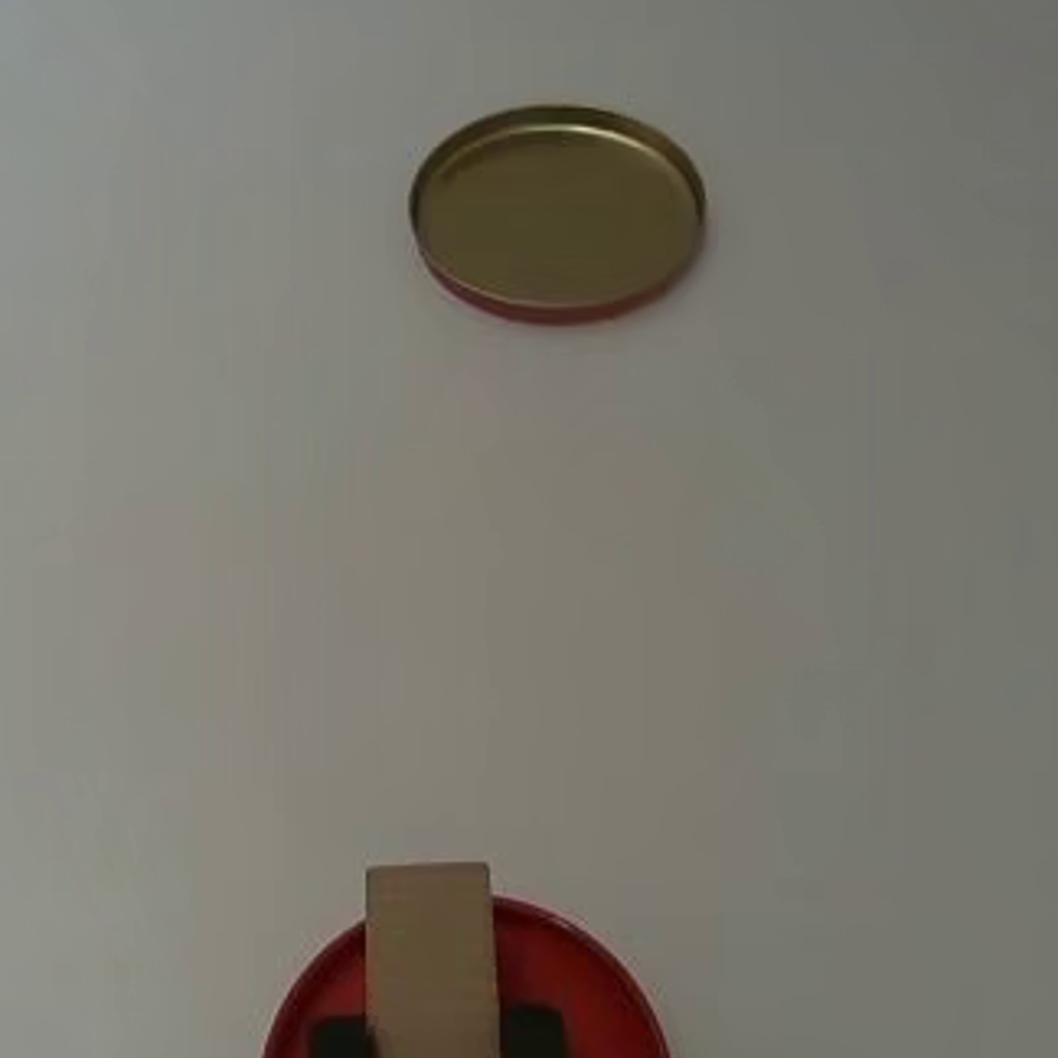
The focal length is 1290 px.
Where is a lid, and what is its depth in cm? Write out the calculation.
Position in the image: (560, 213)
Endpoints: (409, 215), (706, 215)
Size in pixels = 706 - 409 = 297 px
Physical size ≈ 6.7 cm
Depth = focal length * physical size / size in pixels = 1290 * 6.7 / 297 = 29.1 cm
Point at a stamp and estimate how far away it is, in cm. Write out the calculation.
Position in the image: (435, 955)
Endpoints: (374, 1047), (498, 1041)
Size in pixels = sqrt((498 - 374)^2 + (1047 - 1041)^2) = 124 px
Physical size ≈ 1.6 cm
Depth = focal length * physical size / size in pixels = 1290 * 1.6 / 124 = 16.6 cm
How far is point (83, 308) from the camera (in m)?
0.289
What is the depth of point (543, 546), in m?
0.253
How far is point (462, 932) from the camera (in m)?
0.171
